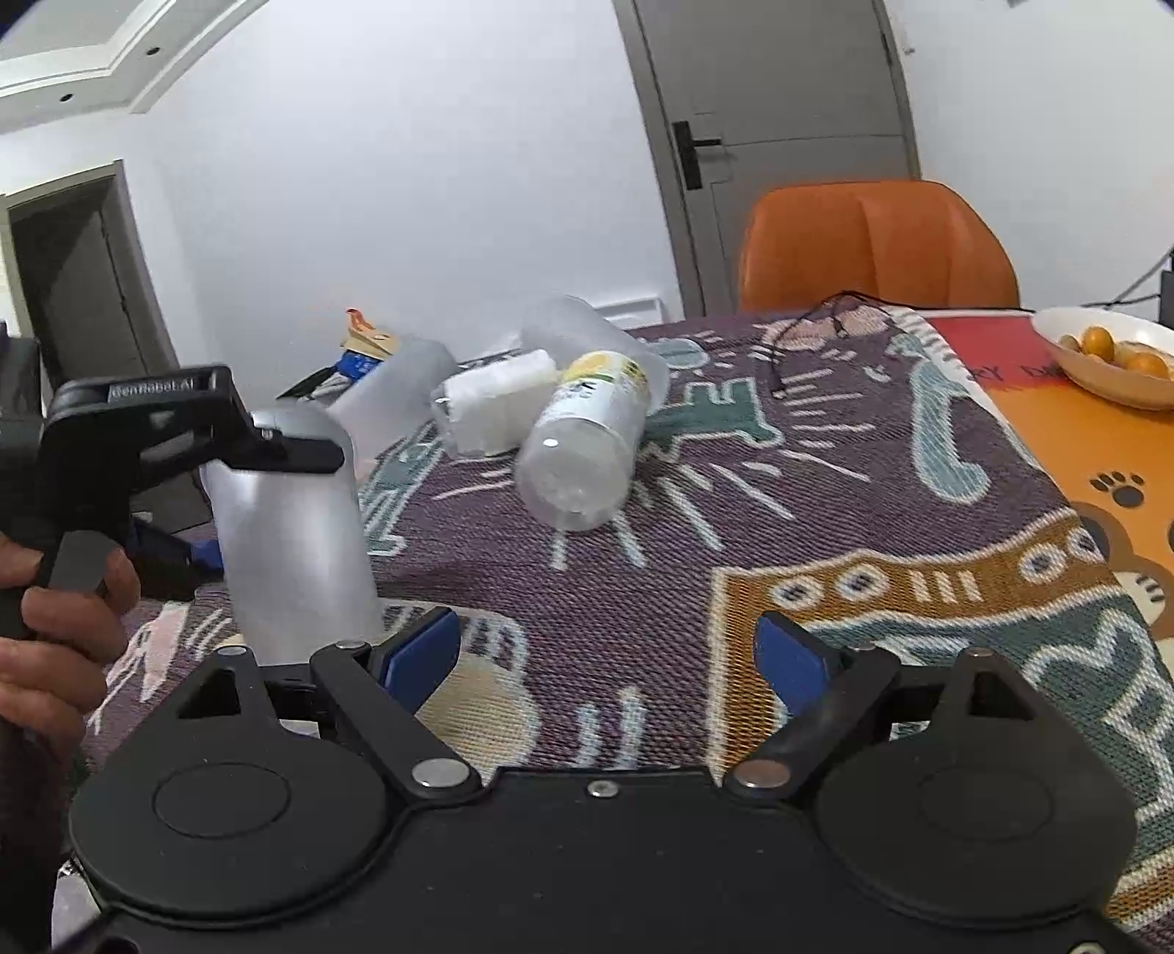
Question: From the camera's view, compared with the bottle at 572,472, is the patterned cloth at 862,501 right or left?
Answer: right

Question: Is the bottle at 572,472 narrow enough relative to a 1 inch gripper opening? (yes/no)
Answer: No.

